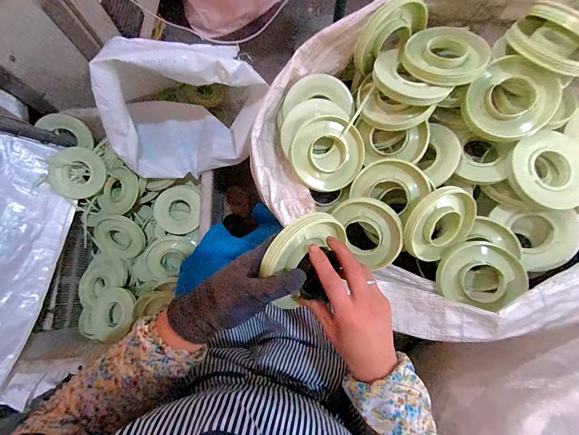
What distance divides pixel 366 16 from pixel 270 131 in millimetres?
245

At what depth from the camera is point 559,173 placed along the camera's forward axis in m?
0.446

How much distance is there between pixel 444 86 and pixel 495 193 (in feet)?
0.676

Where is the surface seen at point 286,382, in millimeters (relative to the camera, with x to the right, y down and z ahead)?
(-5, 246, 403)

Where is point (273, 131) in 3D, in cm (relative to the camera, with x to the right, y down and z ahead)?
(-3.2, -16.8, 53.0)

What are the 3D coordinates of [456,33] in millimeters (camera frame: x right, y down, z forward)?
(279, -307, 451)

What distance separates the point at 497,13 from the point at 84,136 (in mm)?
977

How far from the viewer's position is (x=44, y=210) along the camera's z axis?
2.216ft

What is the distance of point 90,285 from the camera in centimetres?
75.4

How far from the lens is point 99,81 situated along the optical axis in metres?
0.503

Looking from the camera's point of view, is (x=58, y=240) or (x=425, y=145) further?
(x=58, y=240)

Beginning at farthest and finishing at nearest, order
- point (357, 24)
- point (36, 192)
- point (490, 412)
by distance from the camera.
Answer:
1. point (36, 192)
2. point (357, 24)
3. point (490, 412)

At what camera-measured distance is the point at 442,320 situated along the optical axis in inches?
16.47

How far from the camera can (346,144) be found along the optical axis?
48.1 cm

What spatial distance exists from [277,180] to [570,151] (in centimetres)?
49.1

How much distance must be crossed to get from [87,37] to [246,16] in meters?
0.554

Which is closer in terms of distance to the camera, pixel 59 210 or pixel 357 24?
pixel 357 24

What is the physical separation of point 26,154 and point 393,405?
3.037ft

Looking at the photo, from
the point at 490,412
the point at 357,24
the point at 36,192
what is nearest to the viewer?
the point at 490,412

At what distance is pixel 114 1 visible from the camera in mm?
769

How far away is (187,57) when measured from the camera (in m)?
0.500

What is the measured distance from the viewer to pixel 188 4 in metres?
1.049

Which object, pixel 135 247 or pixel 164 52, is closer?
pixel 164 52
